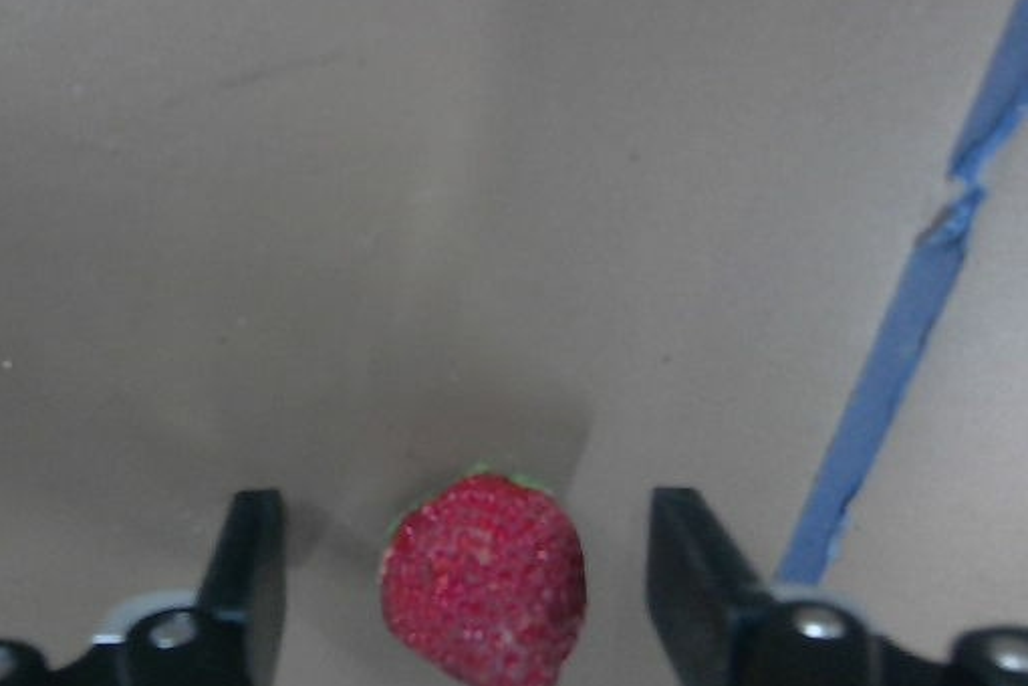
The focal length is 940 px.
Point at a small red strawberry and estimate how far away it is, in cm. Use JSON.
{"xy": [484, 565], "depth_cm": 13.7}
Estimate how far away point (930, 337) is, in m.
0.16
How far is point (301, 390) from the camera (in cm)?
14.2
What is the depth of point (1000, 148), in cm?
14.2
